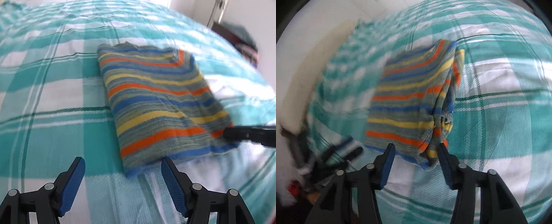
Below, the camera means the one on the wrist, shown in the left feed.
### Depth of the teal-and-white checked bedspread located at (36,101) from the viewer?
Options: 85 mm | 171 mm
171 mm

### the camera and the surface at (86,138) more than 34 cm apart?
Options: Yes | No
No

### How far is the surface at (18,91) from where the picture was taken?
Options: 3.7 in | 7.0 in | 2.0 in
7.0 in

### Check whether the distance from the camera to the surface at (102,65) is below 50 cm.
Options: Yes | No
Yes

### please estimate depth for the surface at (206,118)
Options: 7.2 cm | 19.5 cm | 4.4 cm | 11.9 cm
19.5 cm

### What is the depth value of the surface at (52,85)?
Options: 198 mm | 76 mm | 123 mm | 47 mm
198 mm

